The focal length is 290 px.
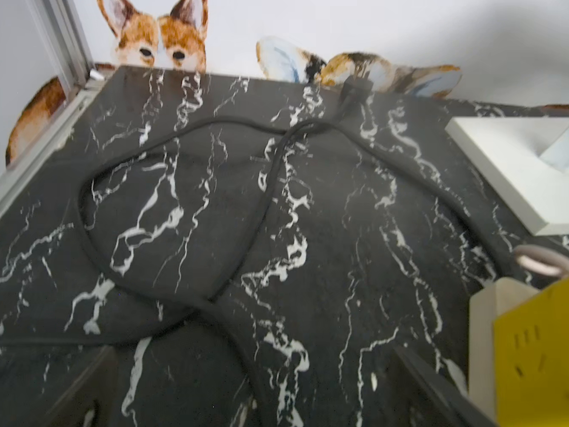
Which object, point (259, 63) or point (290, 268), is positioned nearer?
point (290, 268)

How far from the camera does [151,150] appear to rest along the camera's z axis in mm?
279

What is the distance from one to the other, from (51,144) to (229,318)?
28.9cm

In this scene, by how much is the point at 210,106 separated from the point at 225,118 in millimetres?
37

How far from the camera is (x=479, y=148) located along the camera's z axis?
32.4 centimetres

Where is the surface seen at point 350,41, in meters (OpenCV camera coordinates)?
(0.086, -0.216, 0.387)

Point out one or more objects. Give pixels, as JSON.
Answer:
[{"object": "black cable", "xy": [162, 217]}]

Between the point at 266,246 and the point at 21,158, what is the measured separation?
12.43 inches

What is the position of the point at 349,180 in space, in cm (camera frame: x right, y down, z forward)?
(6.1, -3.1, 28.9)

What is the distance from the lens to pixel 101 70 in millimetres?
386

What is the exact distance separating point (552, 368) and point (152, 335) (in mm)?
199

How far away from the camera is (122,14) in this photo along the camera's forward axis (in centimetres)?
34.1

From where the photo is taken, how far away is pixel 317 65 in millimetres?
405

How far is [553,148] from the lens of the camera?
31.5 cm

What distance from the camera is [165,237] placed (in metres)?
0.222

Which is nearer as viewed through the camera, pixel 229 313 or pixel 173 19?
pixel 229 313

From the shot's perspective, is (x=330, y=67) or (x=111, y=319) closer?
(x=111, y=319)

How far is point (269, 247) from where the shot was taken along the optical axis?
23.0cm
